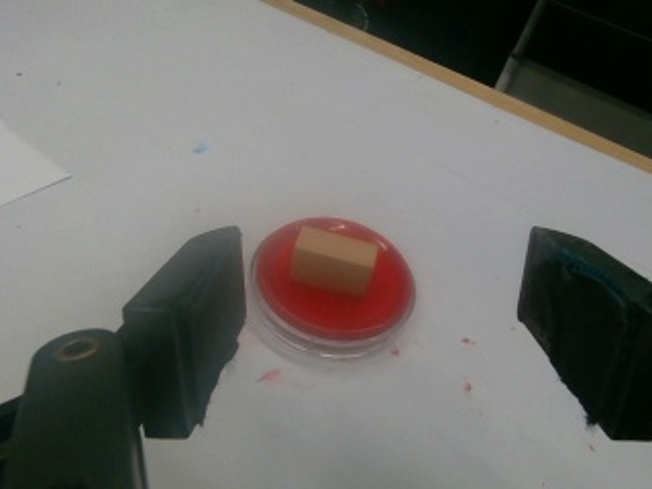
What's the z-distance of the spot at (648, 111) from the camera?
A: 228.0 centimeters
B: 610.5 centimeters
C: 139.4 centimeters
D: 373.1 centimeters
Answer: C
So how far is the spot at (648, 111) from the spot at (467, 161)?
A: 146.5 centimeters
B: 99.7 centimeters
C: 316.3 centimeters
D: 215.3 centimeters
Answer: A
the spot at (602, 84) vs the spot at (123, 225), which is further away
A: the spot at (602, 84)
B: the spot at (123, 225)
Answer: A
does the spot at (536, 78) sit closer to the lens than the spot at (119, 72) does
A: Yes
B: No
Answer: B
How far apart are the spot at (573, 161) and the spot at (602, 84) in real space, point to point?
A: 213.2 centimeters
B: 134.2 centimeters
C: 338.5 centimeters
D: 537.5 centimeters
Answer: B
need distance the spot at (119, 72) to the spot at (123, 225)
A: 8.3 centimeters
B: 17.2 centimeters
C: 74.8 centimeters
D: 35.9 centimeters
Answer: B
